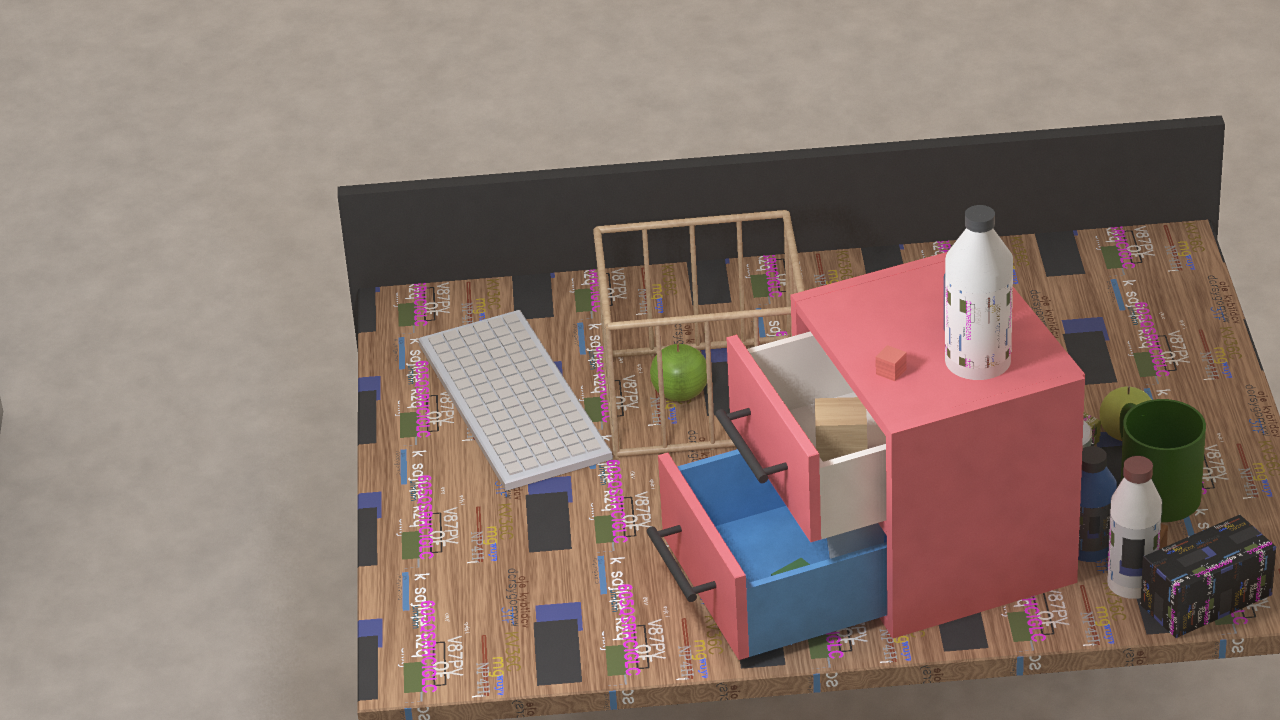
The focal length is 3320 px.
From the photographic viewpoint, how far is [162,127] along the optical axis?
5512 mm

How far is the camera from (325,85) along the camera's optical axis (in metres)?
5.588

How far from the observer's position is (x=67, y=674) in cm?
445.9

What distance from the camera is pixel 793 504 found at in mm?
3450

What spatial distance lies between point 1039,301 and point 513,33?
6.256ft

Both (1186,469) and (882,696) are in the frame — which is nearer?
(1186,469)

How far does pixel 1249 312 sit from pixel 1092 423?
1286mm

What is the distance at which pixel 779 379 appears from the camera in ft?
11.714

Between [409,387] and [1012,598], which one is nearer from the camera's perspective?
[1012,598]

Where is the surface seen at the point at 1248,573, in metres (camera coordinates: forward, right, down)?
(3.505, 0.642, 0.225)

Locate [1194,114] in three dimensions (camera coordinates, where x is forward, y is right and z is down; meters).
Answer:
(5.384, 0.899, -0.398)

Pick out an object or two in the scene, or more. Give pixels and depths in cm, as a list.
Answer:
- mug (1167, 450): 358.8 cm

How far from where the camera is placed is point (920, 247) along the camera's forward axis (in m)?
4.081

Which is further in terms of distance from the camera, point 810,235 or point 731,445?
point 810,235

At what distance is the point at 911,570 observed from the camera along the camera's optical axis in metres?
3.475

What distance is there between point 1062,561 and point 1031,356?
24.9 centimetres

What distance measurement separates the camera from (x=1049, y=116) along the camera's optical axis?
540.2 cm

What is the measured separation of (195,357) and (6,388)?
11.18 inches
